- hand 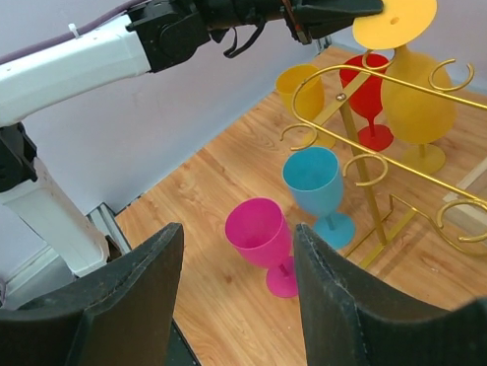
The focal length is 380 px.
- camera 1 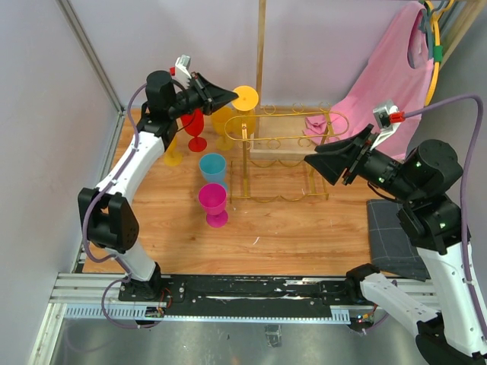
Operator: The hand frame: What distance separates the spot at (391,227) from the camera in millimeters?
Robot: I'd estimate 616 mm.
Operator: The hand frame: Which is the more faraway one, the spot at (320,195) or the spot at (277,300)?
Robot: That's the spot at (277,300).
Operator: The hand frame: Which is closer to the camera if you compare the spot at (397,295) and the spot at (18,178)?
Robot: Pretty sure it's the spot at (397,295).
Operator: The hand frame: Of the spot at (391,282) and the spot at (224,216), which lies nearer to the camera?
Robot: The spot at (391,282), it seems.
